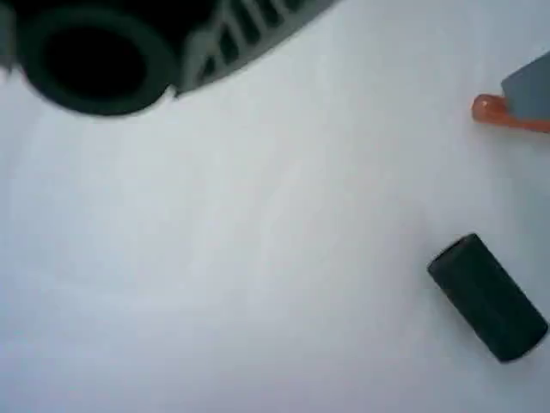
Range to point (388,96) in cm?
23.8 cm
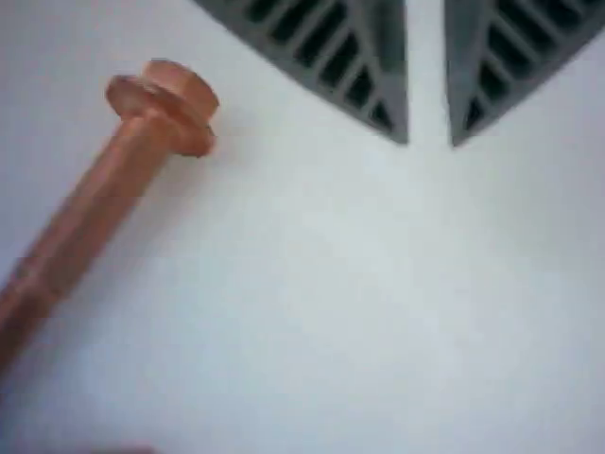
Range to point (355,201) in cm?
16.9 cm
